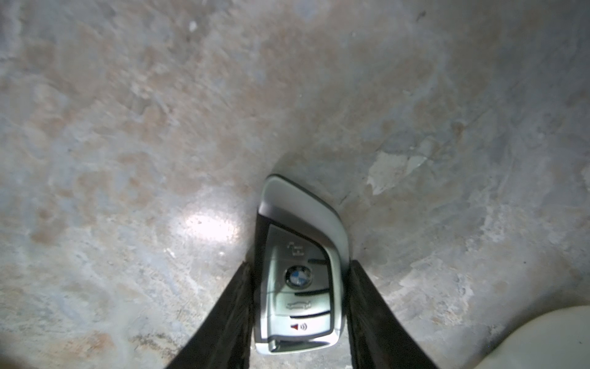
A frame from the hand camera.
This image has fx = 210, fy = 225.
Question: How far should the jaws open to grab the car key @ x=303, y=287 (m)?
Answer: It's about 0.039 metres across.

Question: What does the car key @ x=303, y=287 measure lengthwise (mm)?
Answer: Probably 67 millimetres.

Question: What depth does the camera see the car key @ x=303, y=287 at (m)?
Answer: About 0.086 metres.

